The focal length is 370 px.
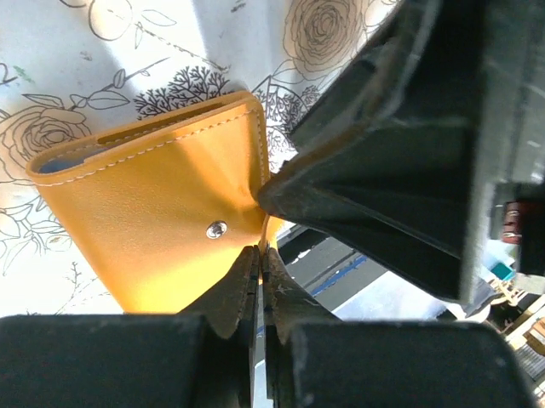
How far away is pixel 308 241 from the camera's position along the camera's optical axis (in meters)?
0.24

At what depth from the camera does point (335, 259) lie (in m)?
0.28

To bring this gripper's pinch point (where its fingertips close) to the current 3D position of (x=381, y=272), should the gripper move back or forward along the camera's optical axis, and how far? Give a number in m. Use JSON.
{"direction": "forward", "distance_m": 0.196}

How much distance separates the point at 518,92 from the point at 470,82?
0.040 feet

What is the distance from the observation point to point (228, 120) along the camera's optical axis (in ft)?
0.40

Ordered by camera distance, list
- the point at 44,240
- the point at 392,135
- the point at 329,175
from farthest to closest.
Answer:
the point at 44,240, the point at 329,175, the point at 392,135

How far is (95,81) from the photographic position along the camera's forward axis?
10.6cm

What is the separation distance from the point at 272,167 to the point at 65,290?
0.10 metres

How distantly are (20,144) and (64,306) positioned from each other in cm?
8.1

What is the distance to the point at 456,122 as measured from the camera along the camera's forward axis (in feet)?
0.23

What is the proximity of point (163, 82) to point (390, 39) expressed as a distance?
0.07 metres

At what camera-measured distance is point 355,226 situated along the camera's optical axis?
0.412 ft

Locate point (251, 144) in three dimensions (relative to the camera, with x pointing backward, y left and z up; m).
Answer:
(-0.131, 0.008, 0.021)

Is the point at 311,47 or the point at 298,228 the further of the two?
the point at 298,228

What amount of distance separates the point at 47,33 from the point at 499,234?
13.4 centimetres

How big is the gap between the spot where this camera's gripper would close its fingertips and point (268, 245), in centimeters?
0.6

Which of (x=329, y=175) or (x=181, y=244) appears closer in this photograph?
(x=329, y=175)

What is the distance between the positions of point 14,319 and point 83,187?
3.24 inches

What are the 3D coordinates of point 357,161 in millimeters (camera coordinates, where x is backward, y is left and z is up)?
(-99, -23, 12)

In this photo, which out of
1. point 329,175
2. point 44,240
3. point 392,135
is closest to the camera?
point 392,135

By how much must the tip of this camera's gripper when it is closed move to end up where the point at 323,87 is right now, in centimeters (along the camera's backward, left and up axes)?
(-0.9, -2.7, 7.0)

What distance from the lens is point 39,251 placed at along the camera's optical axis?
0.430 feet

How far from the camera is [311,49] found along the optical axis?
142 mm

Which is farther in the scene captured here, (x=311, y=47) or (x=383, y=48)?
(x=311, y=47)

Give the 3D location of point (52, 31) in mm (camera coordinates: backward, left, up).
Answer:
(-92, 57, 44)

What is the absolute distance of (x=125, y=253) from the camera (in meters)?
0.13

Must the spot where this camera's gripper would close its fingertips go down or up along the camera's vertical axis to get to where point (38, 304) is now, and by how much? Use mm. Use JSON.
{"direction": "down", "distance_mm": 21}
